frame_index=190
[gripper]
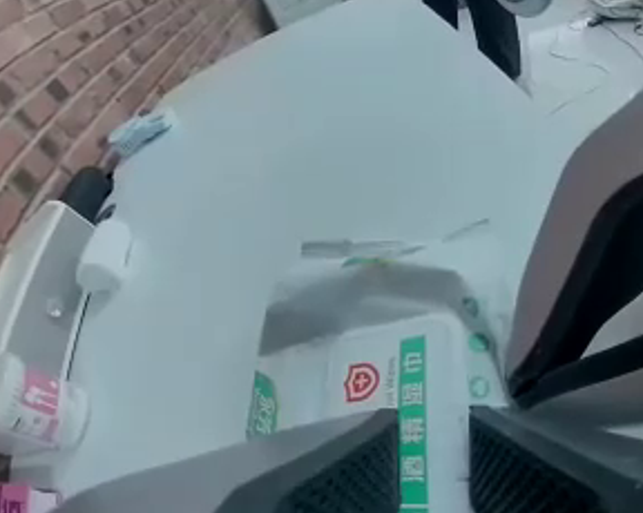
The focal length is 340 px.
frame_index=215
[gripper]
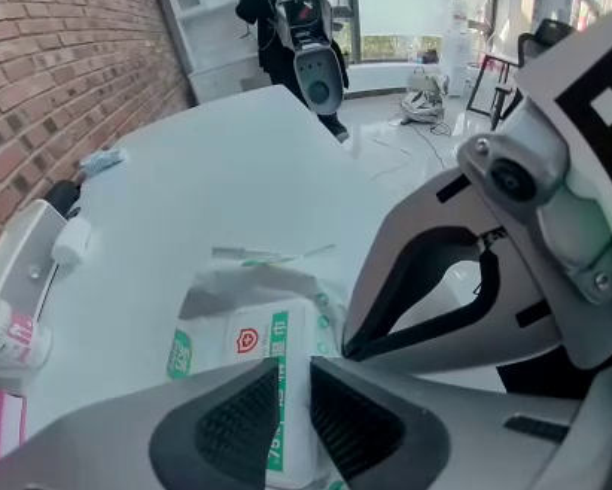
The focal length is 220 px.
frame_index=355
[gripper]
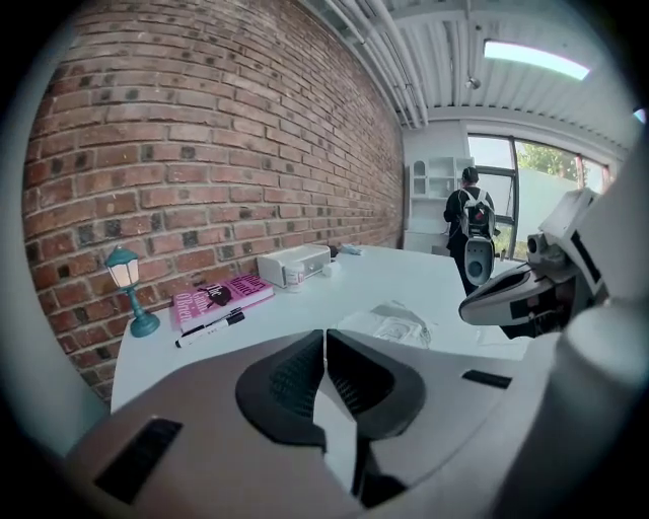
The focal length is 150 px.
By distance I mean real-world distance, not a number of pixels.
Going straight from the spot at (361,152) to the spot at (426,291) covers 107 cm.
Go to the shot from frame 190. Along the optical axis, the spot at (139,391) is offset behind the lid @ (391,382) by 12 cm.
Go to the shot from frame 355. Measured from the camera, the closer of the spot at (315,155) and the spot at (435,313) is the spot at (435,313).
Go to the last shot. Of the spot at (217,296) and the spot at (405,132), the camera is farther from the spot at (405,132).
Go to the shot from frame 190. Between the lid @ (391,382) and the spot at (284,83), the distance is 44 cm.
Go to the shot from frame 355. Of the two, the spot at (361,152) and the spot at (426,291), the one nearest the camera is the spot at (426,291).
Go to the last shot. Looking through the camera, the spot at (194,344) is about 20 cm away.
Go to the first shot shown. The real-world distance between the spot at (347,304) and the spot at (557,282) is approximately 8 cm.
